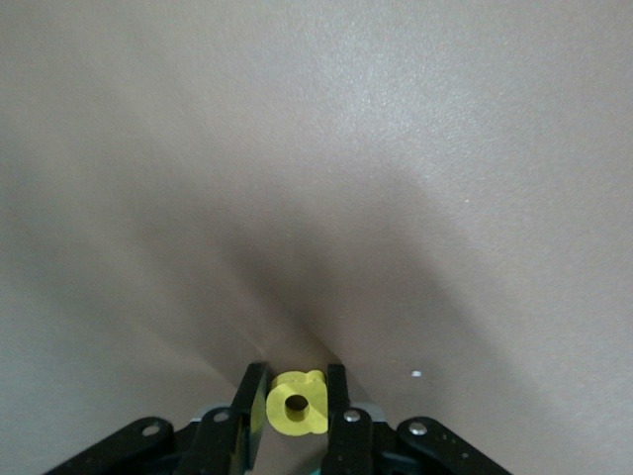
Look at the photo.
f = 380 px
The distance between the camera and point (x=283, y=26) comes out to 0.136 meters.
By my estimate, point (x=487, y=458) is 0.097 meters from the camera.
Point (x=270, y=224) is at a depth of 0.149 meters.
From the viewpoint of this photo, point (x=226, y=393) is 0.164 meters away.
Going straight from point (x=352, y=134) to point (x=283, y=26) covers 0.045 meters.
Point (x=192, y=267) is farther from the camera than point (x=496, y=64) by 0.022 meters.
Seen from the camera, point (x=352, y=134) lies at a depth of 0.140 meters.
